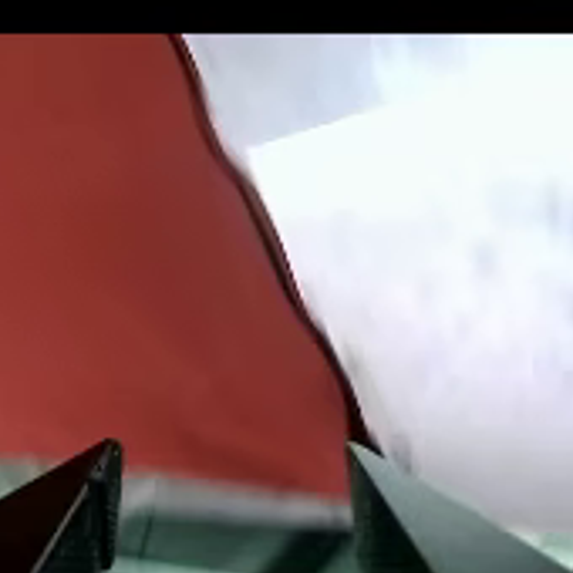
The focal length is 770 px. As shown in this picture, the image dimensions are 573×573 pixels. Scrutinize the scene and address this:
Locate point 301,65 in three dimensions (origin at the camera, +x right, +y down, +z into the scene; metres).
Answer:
(0.004, -0.063, 0.230)

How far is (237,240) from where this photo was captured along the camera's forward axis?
267mm

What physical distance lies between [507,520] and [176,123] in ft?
0.561

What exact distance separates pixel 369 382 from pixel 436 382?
0.94 inches

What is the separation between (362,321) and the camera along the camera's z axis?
0.254 metres

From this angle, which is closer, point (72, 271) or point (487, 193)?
point (487, 193)

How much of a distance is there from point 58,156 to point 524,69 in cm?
17.3

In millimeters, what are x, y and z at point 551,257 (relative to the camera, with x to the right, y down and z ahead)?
(70, -7, 214)

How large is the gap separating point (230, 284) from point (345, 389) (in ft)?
0.180

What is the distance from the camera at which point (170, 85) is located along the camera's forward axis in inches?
10.01

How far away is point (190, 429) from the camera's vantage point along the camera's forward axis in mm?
324

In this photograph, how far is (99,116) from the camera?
27.6 cm

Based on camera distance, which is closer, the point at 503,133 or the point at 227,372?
the point at 503,133

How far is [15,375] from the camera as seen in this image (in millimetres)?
380

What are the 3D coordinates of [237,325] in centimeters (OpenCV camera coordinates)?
(-1.8, 1.4, 28.3)

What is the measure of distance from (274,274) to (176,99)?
66 mm

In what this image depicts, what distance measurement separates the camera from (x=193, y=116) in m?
0.254

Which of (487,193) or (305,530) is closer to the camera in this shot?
(487,193)

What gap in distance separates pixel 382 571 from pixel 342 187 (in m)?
0.129

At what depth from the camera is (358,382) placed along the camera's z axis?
26.5 centimetres

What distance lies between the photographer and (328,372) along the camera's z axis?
0.270 m
